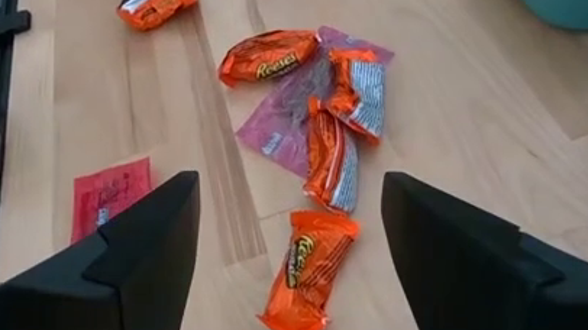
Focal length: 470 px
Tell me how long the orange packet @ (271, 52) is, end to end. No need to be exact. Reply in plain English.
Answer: The longest visible dimension of the orange packet @ (271, 52) is 7 centimetres.
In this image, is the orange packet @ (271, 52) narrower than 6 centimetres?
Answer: yep
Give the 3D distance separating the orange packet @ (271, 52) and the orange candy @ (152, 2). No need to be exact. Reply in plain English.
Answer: Between the orange packet @ (271, 52) and the orange candy @ (152, 2), the distance is 13 centimetres.
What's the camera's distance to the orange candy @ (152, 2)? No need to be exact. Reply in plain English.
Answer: The orange candy @ (152, 2) appears at a camera distance of 40 centimetres.
